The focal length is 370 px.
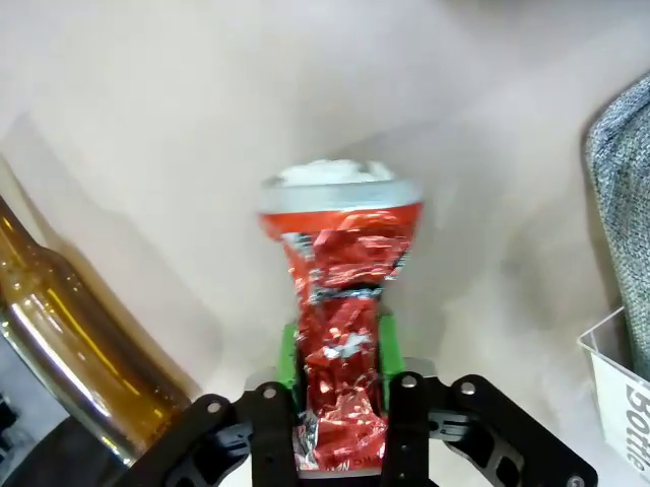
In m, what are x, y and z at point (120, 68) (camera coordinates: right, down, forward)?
(-0.084, -0.074, 0.122)

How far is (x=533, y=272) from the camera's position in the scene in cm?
13.8

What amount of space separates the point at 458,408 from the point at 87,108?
182 mm

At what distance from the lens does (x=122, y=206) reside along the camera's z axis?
0.146m

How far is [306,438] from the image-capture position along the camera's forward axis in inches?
4.51

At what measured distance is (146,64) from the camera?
12.1 cm

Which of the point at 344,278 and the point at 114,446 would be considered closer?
the point at 344,278

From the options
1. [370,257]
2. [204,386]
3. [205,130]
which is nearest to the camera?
[370,257]

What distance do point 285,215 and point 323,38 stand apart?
0.065 metres

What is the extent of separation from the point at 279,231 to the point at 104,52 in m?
0.113

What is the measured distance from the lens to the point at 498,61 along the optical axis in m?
0.109

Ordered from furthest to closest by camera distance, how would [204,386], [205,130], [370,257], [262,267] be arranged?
[204,386], [262,267], [205,130], [370,257]

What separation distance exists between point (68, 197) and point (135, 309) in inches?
2.61

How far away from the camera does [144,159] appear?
137 millimetres

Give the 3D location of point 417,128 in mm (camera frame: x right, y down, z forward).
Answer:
(33, -42, 122)

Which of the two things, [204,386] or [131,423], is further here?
[204,386]

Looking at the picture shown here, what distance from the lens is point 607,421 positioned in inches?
6.30

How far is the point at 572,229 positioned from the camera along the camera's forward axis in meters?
0.129

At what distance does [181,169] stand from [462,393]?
5.08 inches

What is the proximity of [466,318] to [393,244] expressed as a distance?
0.069 m

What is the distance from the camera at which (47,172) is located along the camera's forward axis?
0.472ft

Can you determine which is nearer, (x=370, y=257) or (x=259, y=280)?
(x=370, y=257)

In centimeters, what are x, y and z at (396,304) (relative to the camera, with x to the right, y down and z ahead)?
(3.0, 2.3, 15.0)
